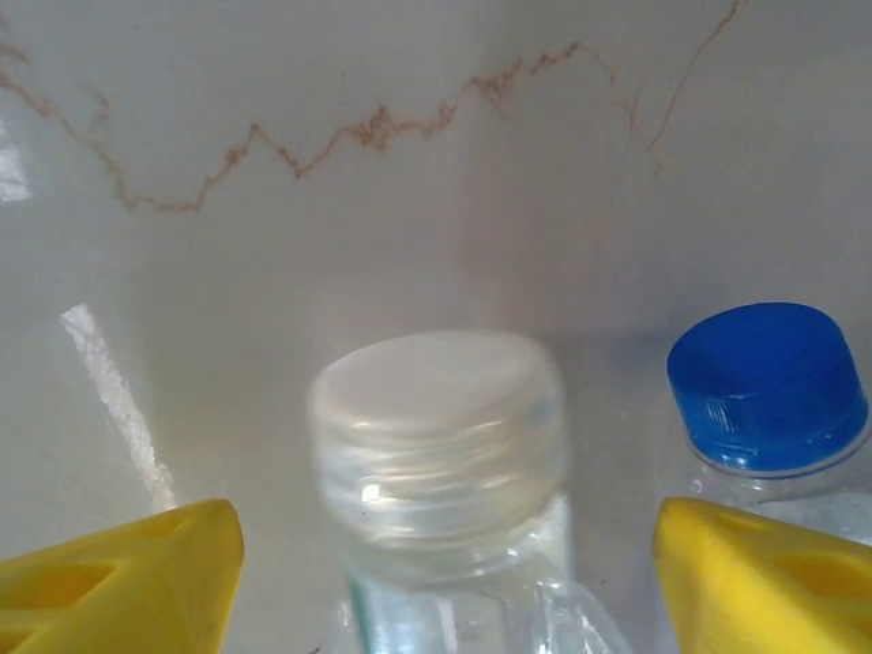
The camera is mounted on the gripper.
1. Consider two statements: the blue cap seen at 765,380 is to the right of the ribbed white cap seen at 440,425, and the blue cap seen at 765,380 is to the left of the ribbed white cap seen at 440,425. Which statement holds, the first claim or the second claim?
The first claim
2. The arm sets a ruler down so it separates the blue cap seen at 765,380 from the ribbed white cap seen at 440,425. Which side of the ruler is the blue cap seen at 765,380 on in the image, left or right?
Right
